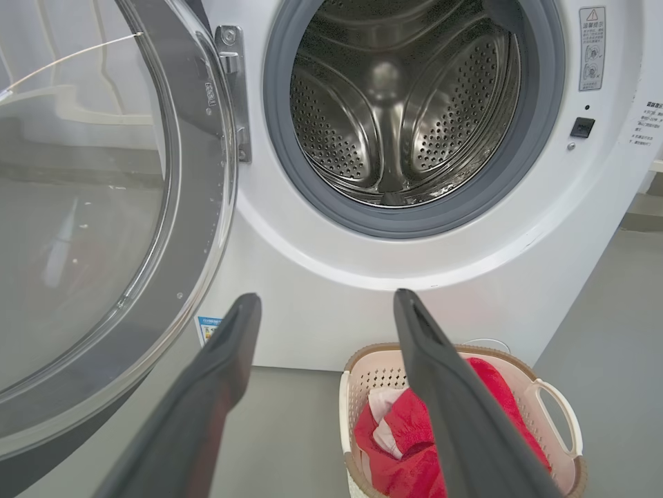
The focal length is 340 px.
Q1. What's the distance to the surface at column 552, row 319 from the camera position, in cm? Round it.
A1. 50 centimetres or so.

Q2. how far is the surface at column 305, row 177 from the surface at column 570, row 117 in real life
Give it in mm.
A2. Straight line: 304 millimetres.

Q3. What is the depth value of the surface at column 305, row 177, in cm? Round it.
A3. About 41 centimetres from the camera.

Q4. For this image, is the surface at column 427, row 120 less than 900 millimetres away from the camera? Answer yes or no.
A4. Yes.

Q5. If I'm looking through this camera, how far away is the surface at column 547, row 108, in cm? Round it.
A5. Depth: 35 centimetres.

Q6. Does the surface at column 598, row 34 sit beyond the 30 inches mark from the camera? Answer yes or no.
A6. No.

